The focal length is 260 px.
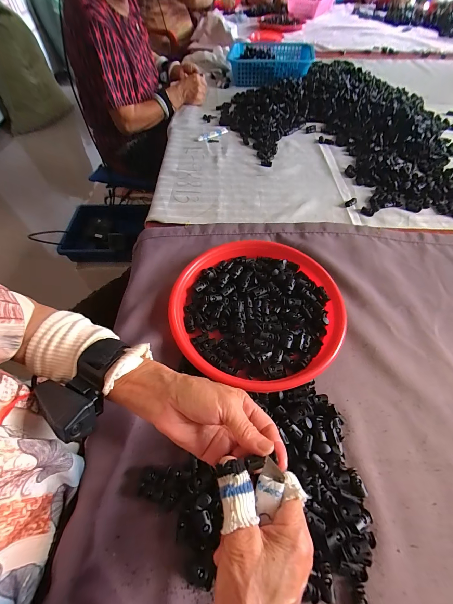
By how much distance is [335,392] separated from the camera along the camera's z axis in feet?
1.123

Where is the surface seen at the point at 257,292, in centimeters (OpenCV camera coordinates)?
(5.0, -1.5, 40.7)

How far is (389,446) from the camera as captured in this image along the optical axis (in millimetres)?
310

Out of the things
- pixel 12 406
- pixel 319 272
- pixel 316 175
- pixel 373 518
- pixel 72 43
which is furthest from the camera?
pixel 72 43

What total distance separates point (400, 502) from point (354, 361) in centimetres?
16.0

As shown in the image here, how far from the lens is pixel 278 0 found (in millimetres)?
1602

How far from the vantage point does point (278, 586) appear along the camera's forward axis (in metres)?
0.160

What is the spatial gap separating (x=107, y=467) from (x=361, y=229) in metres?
0.552

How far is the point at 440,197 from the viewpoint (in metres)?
0.559

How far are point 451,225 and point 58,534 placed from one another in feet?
2.545

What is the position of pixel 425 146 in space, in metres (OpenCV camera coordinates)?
(0.504, -0.392, 0.649)

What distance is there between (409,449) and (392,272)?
0.924ft

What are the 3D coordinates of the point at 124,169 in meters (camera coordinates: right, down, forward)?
(-0.408, -0.529, 1.039)

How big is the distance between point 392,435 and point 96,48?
105.9cm

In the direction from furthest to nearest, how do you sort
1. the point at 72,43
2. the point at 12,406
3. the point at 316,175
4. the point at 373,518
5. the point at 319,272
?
the point at 72,43, the point at 316,175, the point at 319,272, the point at 373,518, the point at 12,406

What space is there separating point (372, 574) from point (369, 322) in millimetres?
285

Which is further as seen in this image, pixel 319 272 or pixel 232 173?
pixel 232 173

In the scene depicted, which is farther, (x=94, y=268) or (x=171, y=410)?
(x=94, y=268)

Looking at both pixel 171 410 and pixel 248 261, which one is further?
pixel 248 261

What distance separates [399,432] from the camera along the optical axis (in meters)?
0.318

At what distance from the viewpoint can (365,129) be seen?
0.694 meters

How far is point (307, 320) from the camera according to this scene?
390mm

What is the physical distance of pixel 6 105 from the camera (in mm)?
1671
